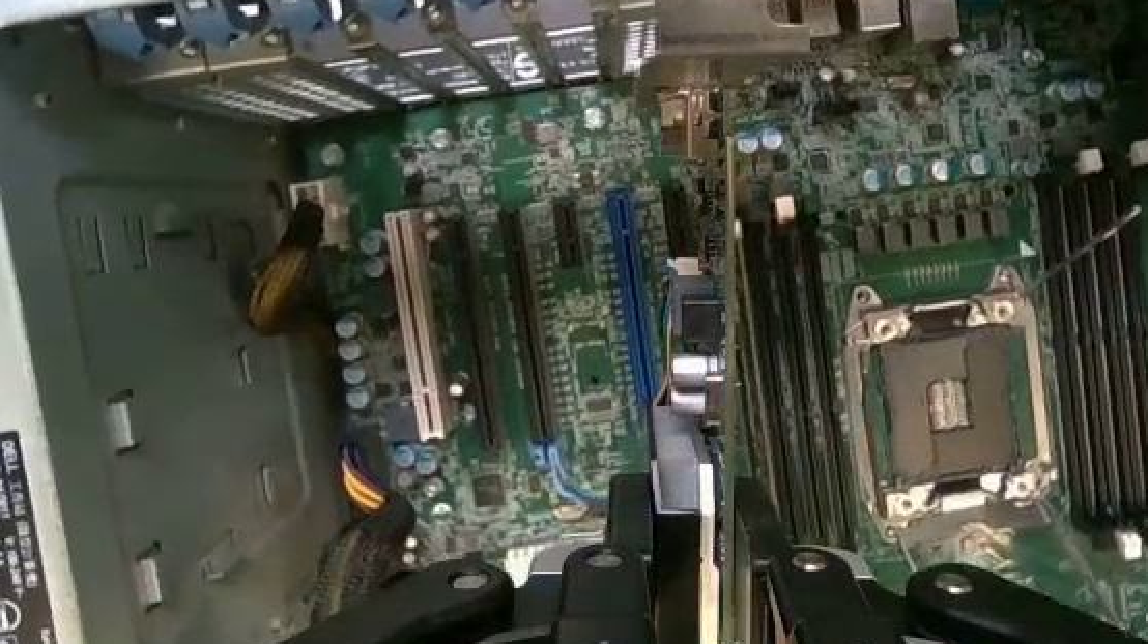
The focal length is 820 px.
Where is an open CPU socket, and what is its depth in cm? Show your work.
Pixel: (952, 406)
Edge pixels: (934, 303), (962, 515)
Apparent span = √((962 − 934)² + (515 − 303)²) = 214 px
Physical span ≈ 8.2 cm
Depth = focal length × physical span / apparent span = 820 × 8.2 / 214 = 31.4 cm
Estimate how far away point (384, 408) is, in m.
0.310
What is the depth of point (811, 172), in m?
0.312
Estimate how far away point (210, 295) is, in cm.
24.1
